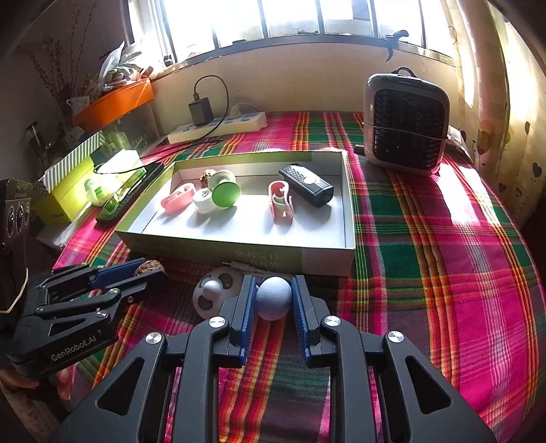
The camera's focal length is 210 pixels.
I want the one farther from the camera, the surface at (302, 200) or the surface at (290, 378). -> surface at (302, 200)
Camera distance of the surface at (284, 332)? I need it in cm. No need to be exact. Digits only. -> 14
How far is the surface at (302, 200) to the surface at (281, 321)? I need it in cm. No need to be exact. Digits only. -> 13
Please give distance of the surface at (437, 296) from the surface at (290, 378). I need it in cm. No need to be exact. Digits only. -> 13
Is it the surface at (130, 335) or the surface at (324, 322) that's farther from the camera? -> surface at (130, 335)
At what distance from the camera does the surface at (281, 321) appear? I need it in cm. No need to be exact. Digits only. -> 14
Tell me how far into the scene the surface at (437, 296) sits, measured from the camera. I need it in cm. No need to be exact. Digits only. -> 13
